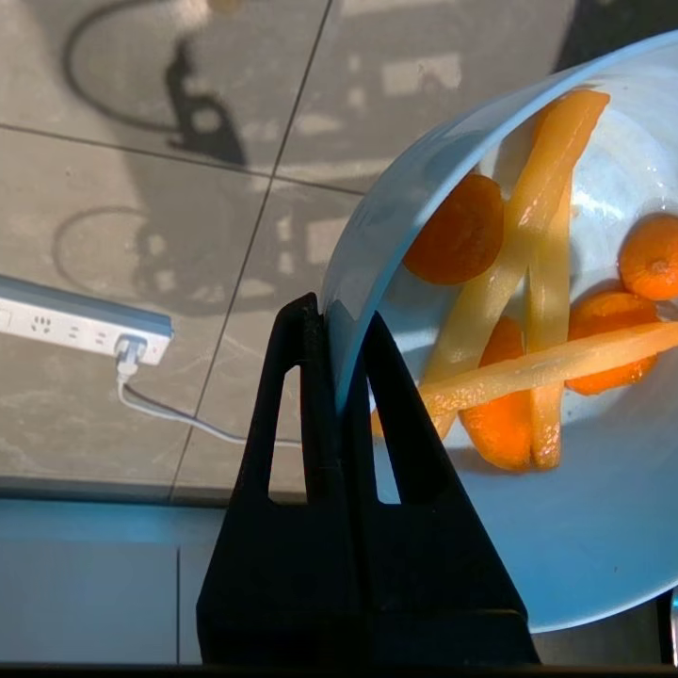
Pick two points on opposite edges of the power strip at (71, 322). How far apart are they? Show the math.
Physical size ≈ 6.1 cm
Endpoints: (66, 346), (77, 295)
Size in pixels = √((77 − 66)² + (346 − 295)²) = 52 px
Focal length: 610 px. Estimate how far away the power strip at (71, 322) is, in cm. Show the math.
Distance from the camera = focal length × physical size ÷ size in pixels = 610 × 6.1 ÷ 52 = 71.6 cm
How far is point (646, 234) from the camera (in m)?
0.14
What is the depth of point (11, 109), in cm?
51.8
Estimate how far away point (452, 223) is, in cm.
12.8
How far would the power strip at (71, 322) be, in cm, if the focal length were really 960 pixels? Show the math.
Distance from the camera = focal length × physical size ÷ size in pixels = 960 × 6.1 ÷ 52 = 112.6 cm
